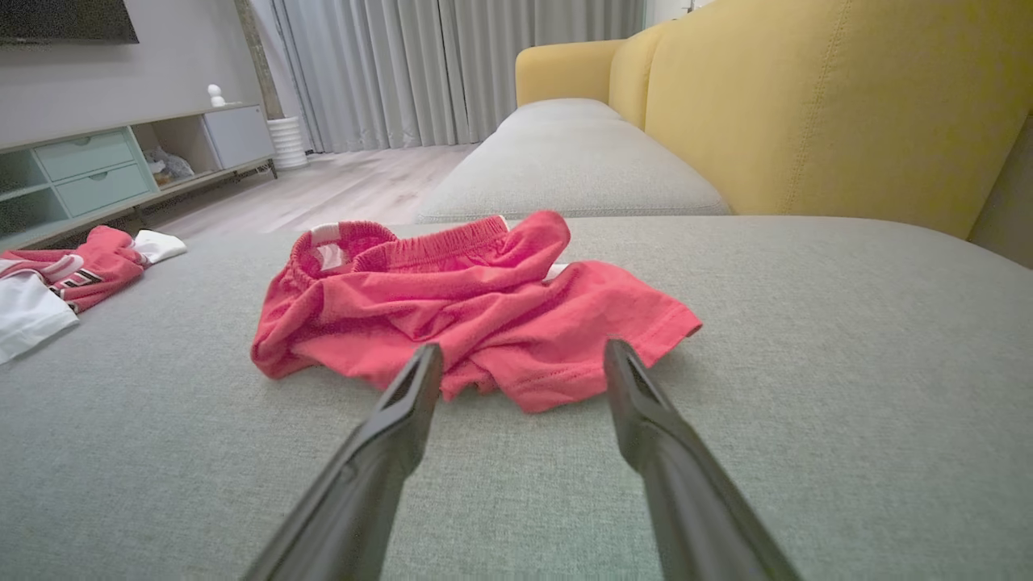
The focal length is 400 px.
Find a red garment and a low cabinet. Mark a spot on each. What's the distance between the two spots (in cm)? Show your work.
Red garment: at (469, 307), depth ≈ 22.2 cm
Low cabinet: at (98, 160), depth ≈ 169.4 cm
Offset in the image plane ≈ 199.3 cm
Depth offset = 169.4 - 22.2 = 147.2 cm
Distance = √(offset in the image plane² + depth offset²) = √(199.3² + 147.2²) = 247.8 cm
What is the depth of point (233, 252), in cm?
45.2
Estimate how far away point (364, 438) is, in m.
0.077
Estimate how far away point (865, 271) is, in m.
0.314
